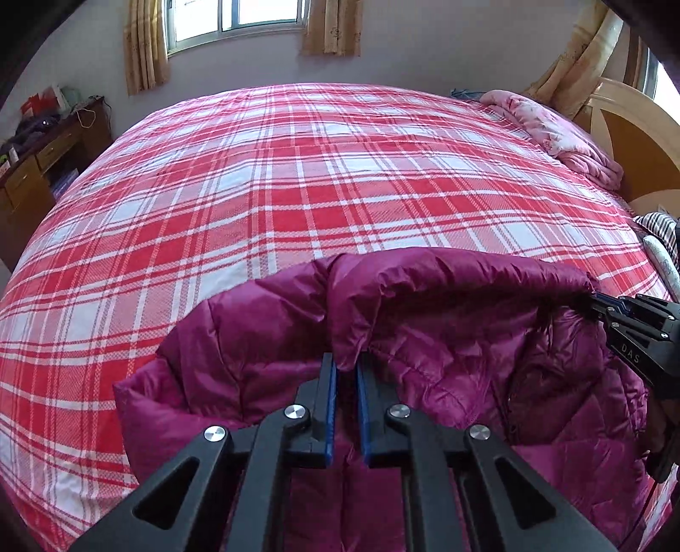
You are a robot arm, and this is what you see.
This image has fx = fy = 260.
In terms of distance to the camera, between the bed near (298,178) and the magenta puffer jacket near (425,323) the larger belongs to the bed.
The z-distance from the camera to point (544,304) is 14.2 cm.
Looking through the camera, point (549,223) is about 27.8 cm away.
Relative to the camera, point (511,289) sits at a depth of 13.0 cm.
In this image, the depth of point (222,218) is roughly 22.5 cm.
